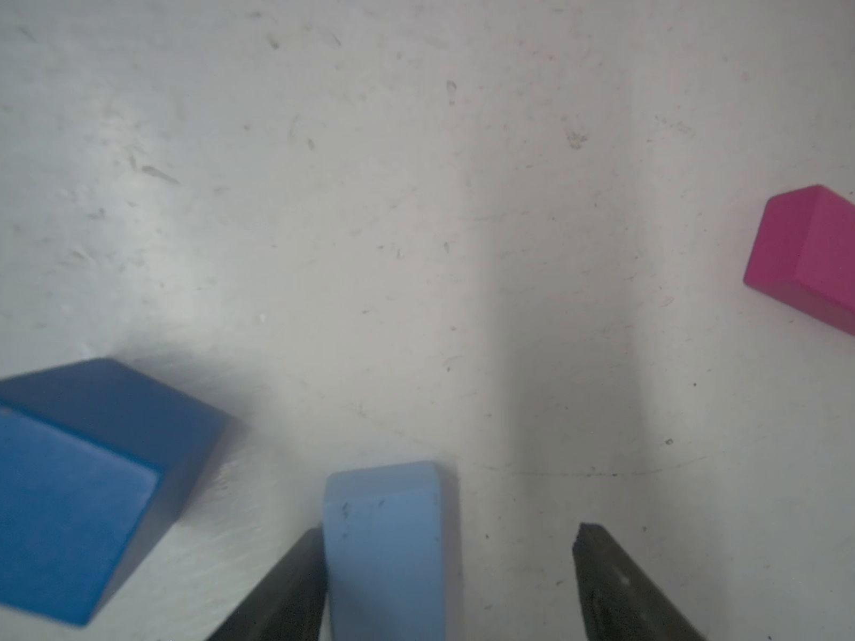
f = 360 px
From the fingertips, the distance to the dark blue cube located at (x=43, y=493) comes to 7.8 cm.
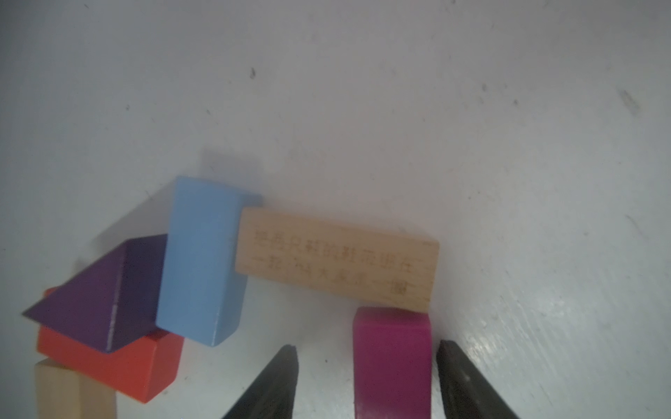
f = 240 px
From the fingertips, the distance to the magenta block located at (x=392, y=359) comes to 2.2 cm.
